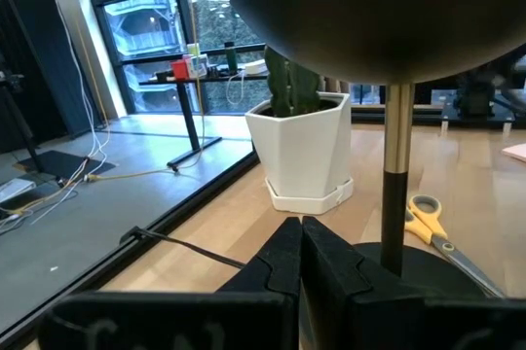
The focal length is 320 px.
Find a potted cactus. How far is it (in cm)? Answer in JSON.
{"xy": [300, 122], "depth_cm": 37.3}
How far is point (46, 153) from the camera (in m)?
3.889
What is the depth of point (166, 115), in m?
4.798
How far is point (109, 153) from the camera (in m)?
3.556
